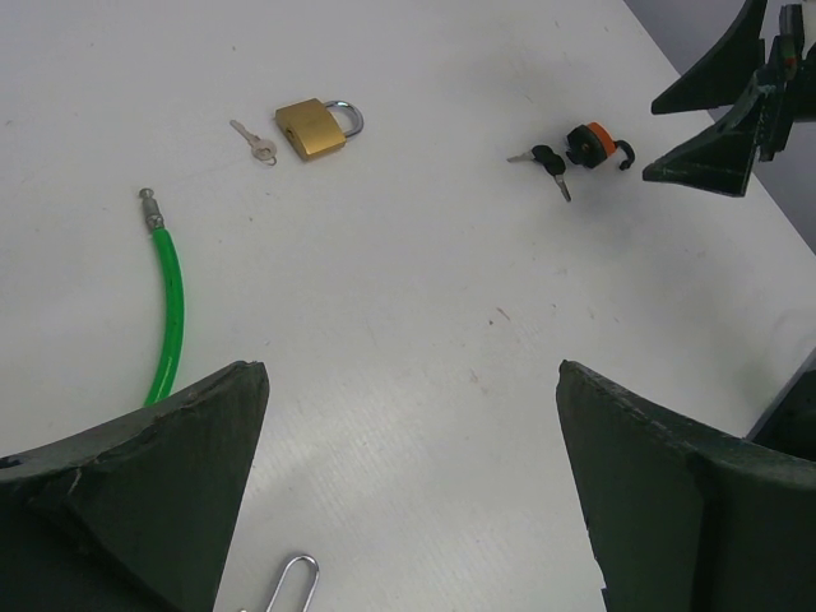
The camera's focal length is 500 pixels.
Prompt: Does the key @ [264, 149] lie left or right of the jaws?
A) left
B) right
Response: A

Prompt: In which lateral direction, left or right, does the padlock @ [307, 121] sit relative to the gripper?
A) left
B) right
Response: A

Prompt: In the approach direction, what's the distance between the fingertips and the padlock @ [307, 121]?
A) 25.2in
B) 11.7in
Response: B

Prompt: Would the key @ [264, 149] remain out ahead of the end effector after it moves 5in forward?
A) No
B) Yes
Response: B

